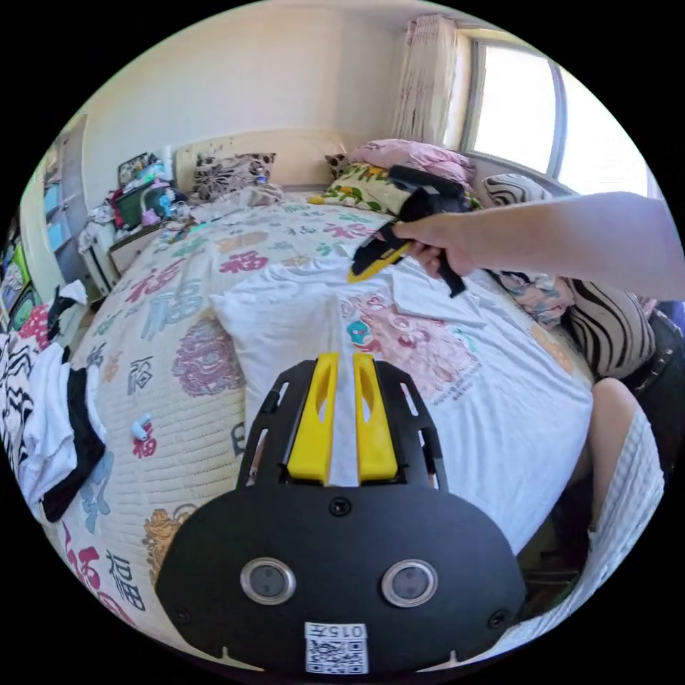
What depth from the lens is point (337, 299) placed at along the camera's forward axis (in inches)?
13.31

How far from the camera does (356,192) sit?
91.8 centimetres

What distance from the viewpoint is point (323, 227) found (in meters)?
0.612

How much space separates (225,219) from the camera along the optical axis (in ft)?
2.499

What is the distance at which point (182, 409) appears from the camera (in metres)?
0.191

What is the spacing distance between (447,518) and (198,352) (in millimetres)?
319

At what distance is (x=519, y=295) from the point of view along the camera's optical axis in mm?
434

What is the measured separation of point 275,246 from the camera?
48.8 cm

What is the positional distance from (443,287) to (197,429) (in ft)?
1.650

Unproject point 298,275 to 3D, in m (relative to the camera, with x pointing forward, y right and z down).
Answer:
(0.384, -0.092, -0.150)

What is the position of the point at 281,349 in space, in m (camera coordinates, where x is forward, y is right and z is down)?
(0.261, -0.084, 0.000)

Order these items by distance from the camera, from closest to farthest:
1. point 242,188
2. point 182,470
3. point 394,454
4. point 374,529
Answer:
point 374,529 < point 394,454 < point 182,470 < point 242,188

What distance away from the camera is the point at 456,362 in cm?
26.8

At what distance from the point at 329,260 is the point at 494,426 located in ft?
1.452

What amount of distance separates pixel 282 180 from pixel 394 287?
158.8 centimetres

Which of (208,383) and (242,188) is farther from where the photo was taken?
(242,188)

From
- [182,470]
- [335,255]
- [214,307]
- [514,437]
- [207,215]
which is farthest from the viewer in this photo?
[207,215]

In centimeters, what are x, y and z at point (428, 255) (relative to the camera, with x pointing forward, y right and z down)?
(20.3, 9.6, -10.7)

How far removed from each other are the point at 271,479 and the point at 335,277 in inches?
14.88

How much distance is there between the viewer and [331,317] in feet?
1.008

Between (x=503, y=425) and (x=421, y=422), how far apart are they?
23.0cm

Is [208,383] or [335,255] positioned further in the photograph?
[335,255]

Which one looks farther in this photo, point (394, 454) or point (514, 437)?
point (514, 437)
